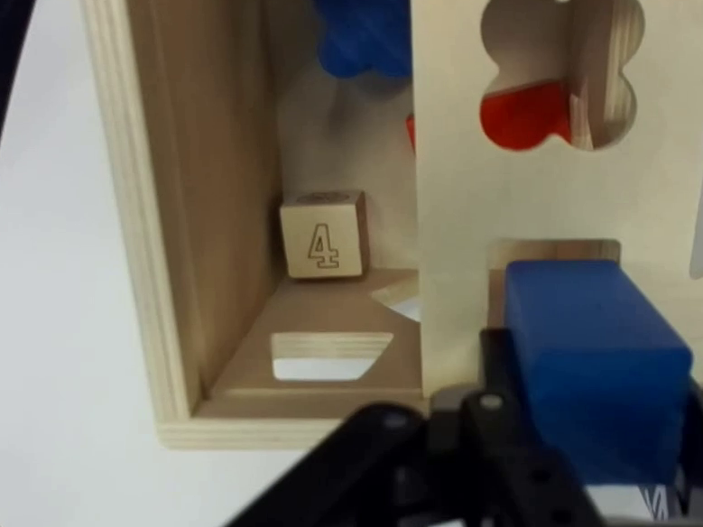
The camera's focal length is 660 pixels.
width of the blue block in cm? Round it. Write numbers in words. Three centimetres.
